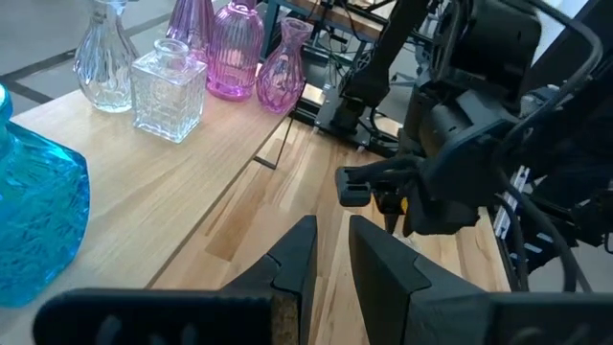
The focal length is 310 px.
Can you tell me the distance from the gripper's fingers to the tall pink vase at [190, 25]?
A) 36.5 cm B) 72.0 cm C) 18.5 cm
A) 36.5 cm

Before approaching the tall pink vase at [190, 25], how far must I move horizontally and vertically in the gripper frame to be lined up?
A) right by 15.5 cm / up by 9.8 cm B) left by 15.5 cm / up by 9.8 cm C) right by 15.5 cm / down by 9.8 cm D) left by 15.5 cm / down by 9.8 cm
B) left by 15.5 cm / up by 9.8 cm

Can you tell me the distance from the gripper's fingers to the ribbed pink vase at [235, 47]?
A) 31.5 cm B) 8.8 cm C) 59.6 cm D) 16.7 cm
A) 31.5 cm

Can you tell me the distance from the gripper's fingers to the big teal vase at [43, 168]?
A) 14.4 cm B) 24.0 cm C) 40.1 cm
A) 14.4 cm

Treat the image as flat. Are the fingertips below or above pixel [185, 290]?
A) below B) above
B) above

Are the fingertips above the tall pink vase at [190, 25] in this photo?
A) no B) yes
A) no

